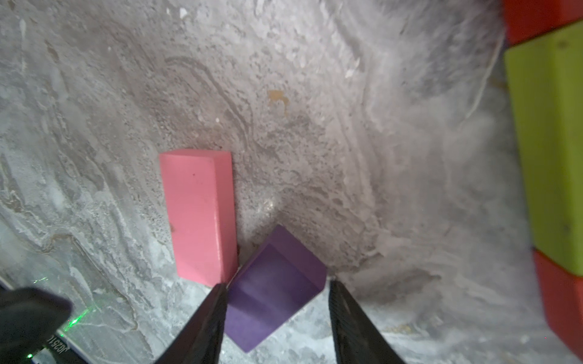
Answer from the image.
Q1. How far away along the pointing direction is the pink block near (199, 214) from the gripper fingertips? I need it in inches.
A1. 0.4 inches

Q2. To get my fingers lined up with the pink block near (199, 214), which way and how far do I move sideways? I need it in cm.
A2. left: 3.5 centimeters

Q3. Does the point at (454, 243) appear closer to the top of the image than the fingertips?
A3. yes

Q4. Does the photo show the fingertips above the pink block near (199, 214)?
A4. no

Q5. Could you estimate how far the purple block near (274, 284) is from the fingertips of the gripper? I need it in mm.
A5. 15 millimeters

